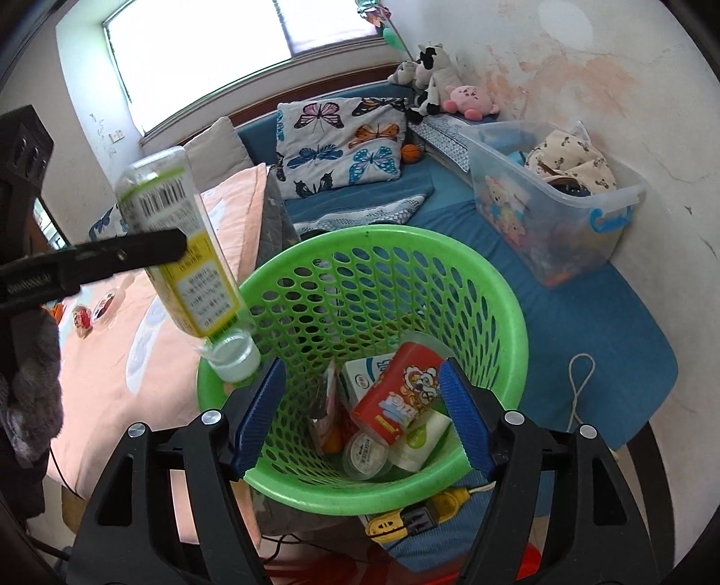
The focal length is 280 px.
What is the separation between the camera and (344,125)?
3.419 ft

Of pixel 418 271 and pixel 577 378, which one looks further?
pixel 577 378

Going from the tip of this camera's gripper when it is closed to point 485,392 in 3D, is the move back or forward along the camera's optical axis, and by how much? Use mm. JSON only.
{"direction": "back", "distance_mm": 40}

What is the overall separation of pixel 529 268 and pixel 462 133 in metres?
0.38

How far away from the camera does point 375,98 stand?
1.05 meters

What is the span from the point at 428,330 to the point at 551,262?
0.35 m

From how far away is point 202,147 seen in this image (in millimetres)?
1014

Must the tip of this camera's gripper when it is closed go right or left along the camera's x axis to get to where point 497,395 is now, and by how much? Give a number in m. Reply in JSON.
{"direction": "right", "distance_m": 0.086}

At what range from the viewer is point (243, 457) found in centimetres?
6.3

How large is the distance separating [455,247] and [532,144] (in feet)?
2.37

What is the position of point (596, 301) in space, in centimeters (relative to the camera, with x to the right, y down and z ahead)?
(51.4, 2.5, 44.6)

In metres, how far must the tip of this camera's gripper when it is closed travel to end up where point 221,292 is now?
0.09

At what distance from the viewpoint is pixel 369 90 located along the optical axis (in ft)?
3.51

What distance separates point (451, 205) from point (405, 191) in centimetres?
19.2

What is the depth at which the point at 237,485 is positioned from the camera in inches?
6.17

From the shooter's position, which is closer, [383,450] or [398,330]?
[383,450]

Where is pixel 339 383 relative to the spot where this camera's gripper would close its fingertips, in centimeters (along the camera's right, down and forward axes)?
(-3.3, 9.0, 23.3)

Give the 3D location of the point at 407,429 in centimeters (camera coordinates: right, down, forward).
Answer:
(4.6, 14.3, 25.7)

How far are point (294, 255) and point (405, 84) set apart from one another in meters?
1.22

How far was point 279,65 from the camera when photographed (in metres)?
1.38

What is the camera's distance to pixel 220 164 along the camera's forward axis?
3.518 feet

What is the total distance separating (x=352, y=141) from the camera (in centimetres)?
105.6

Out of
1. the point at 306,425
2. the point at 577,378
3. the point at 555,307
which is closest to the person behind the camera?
the point at 306,425

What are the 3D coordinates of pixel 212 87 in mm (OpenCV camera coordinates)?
(-1116, -1511, 1426)

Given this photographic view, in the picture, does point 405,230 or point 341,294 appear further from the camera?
point 341,294

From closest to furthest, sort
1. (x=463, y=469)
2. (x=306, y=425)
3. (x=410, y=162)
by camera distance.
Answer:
(x=463, y=469)
(x=306, y=425)
(x=410, y=162)

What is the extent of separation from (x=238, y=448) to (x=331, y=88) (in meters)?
1.68
